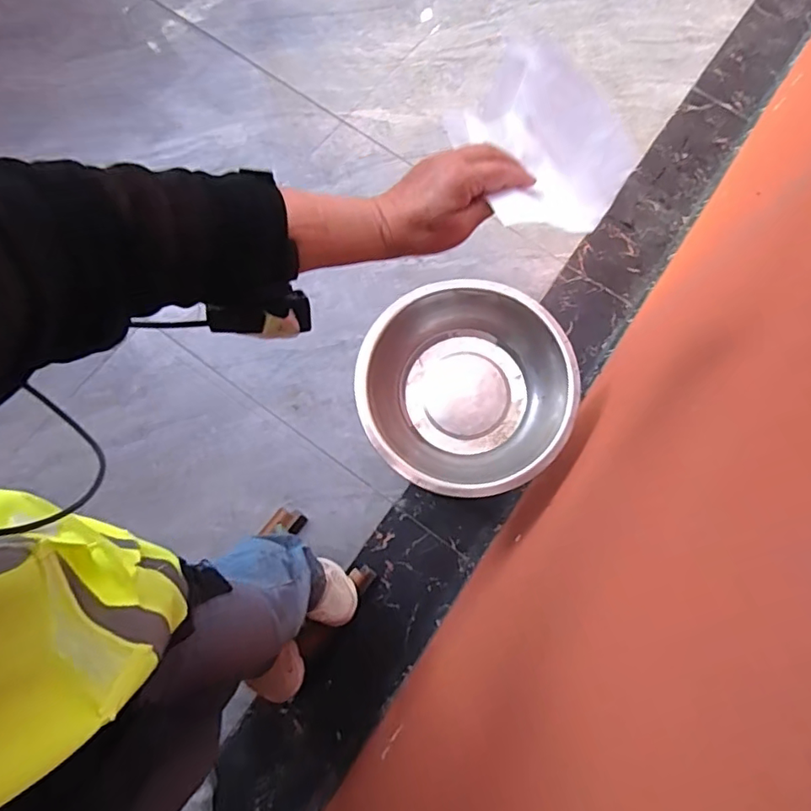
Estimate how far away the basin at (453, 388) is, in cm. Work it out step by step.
Edges: (353, 388), (581, 388)
Physical size ≈ 39.1 cm
Size in the image = 581 − 353 = 228 px
Focal length ≈ 540 px
Depth = focal length × physical size / size in the image = 540 × 39.1 / 228 = 92.6 cm
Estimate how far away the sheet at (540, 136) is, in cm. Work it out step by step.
Edges: (452, 113), (591, 232)
Physical size ≈ 14.2 cm
Size in the image = √((591 − 452)² + (232 − 113)²) = 183 px
Depth = focal length × physical size / size in the image = 540 × 14.2 / 183 = 41.9 cm
